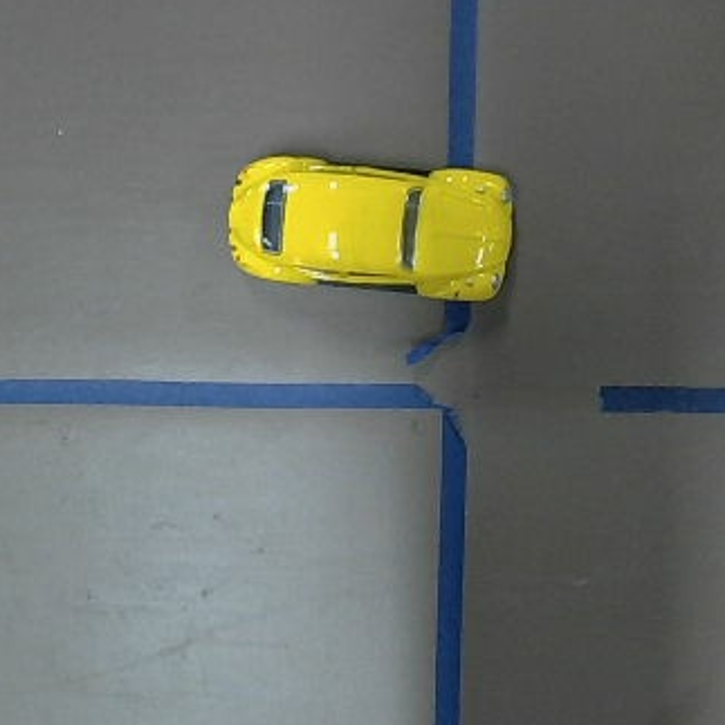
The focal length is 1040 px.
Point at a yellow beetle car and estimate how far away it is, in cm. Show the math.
Position in the image: (310, 223)
Endpoints: (229, 217), (511, 237)
Size in pixels = √((511 − 229)² + (237 − 217)²) = 283 px
True size ≈ 10.6 cm
Distance from the camera = focal length × true size ÷ size in pixels = 1040 × 10.6 ÷ 283 = 39.0 cm
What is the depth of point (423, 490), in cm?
42.0
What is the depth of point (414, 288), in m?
0.399
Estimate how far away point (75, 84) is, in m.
0.410
